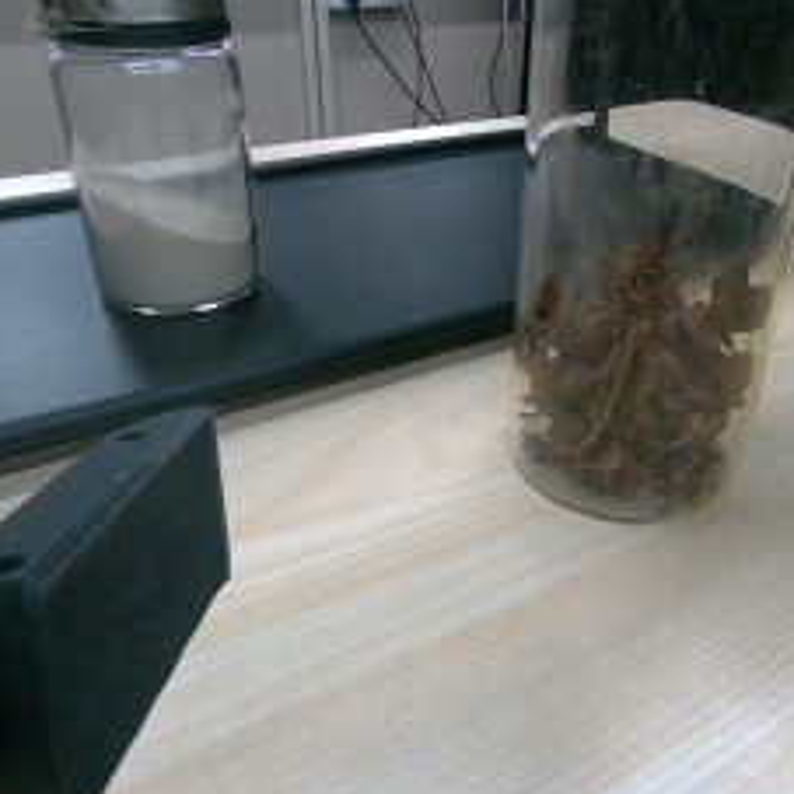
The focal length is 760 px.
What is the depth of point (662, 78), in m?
0.142
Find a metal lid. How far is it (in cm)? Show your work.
Position in the image: (124, 5)
Edges: (36, 5), (222, 5)
Apparent size = 222 − 36 = 186 px
True size ≈ 5.2 cm
Distance from the camera = focal length × true size / apparent size = 760 × 5.2 / 186 = 21.2 cm
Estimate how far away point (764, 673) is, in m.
0.157
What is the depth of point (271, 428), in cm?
22.5
